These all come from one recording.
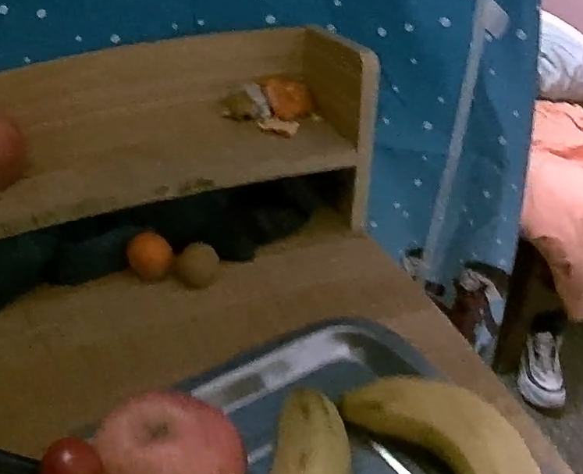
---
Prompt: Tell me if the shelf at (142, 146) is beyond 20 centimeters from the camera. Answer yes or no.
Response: yes

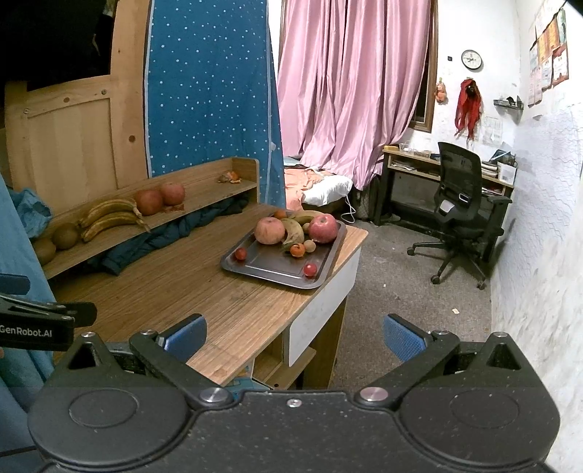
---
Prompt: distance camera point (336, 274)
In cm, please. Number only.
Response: 57.2

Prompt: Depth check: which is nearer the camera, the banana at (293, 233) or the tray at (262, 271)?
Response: tray

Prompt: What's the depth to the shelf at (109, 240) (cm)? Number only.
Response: 47.4

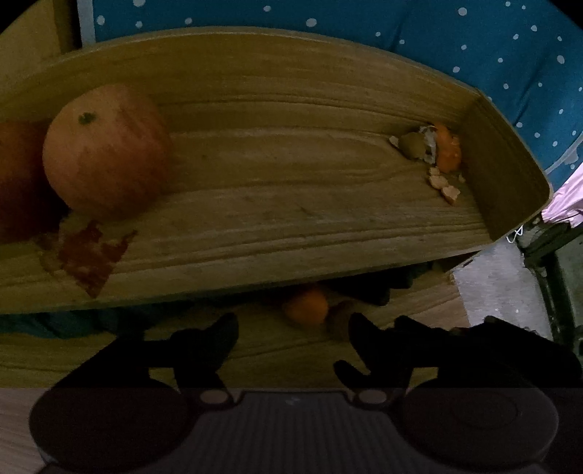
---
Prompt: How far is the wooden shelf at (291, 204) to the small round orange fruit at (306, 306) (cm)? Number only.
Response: 6.5

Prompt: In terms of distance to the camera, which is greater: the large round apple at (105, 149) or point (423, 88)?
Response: point (423, 88)

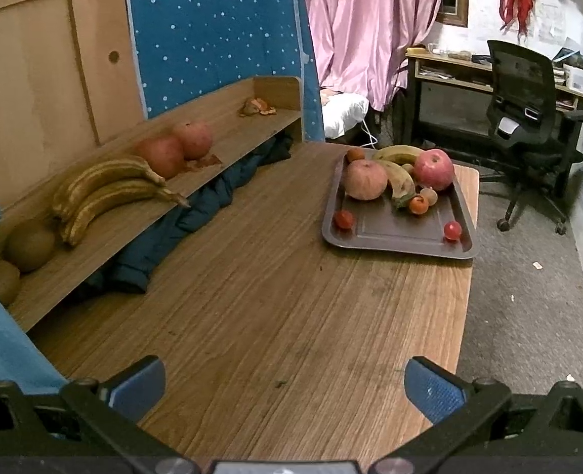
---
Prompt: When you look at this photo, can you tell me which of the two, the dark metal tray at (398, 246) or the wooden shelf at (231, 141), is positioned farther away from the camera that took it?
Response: wooden shelf

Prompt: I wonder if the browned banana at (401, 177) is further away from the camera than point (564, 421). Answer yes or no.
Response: yes

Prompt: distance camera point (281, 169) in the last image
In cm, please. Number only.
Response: 67.0

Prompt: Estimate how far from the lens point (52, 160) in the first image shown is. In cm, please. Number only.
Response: 41.5

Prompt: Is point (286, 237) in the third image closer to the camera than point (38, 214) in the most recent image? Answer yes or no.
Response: yes

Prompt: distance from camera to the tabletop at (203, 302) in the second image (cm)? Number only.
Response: 44.0

